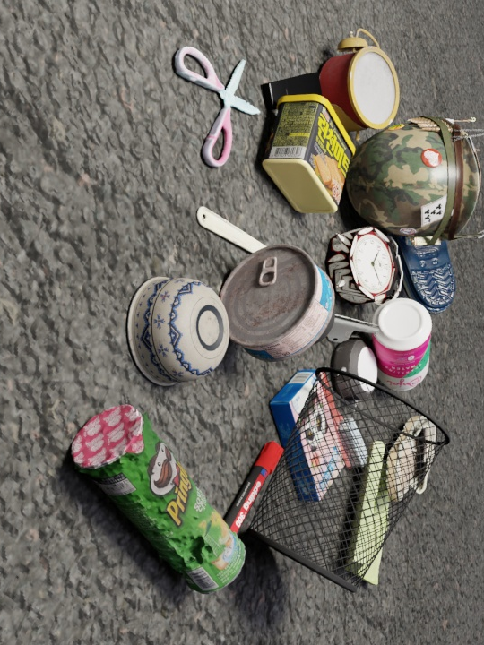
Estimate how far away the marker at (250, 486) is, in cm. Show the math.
Opposite edges: (277, 442), (230, 527)
Real span across the line of sight ≈ 11.5 cm
Span in the image = √((277 - 230)² + (527 - 442)²) = 97 px
Focal length ≈ 820 px
Depth = focal length × real span / span in the image = 820 × 11.5 / 97 = 97.2 cm
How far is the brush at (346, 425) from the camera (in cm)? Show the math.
Opposite edges: (324, 372), (359, 467)
Real span across the line of sight ≈ 14.5 cm
Span in the image = √((359 - 324)² + (467 - 372)²) = 101 px
Depth = focal length × real span / span in the image = 820 × 14.5 / 101 = 117.7 cm
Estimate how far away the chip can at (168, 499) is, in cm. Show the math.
Opposite edges: (89, 419), (229, 584)
Real span across the line of sight ≈ 20.9 cm
Span in the image = √((229 - 89)² + (584 - 419)²) = 216 px
Depth = focal length × real span / span in the image = 820 × 20.9 / 216 = 79.3 cm
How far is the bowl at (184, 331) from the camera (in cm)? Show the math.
Opposite edges: (168, 277), (168, 385)
Real span across the line of sight ≈ 11.2 cm
Span in the image = 385 - 277 = 108 px
Depth = focal length × real span / span in the image = 820 × 11.2 / 108 = 85.0 cm
